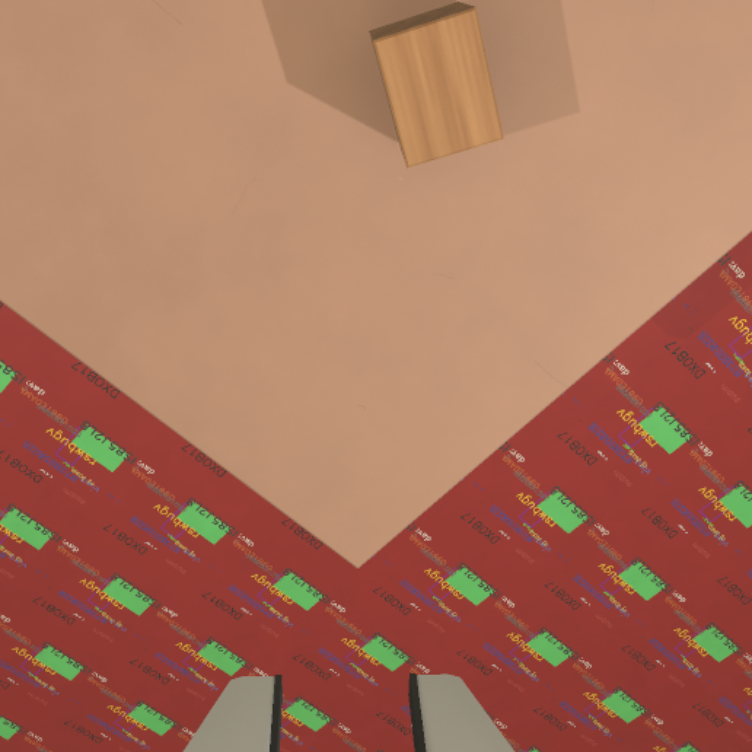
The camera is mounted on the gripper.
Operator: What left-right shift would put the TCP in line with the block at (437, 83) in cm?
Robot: right: 4.5
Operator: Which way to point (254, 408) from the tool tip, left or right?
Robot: left
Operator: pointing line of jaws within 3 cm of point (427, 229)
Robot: no
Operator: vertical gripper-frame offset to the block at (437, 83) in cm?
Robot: up: 4.9
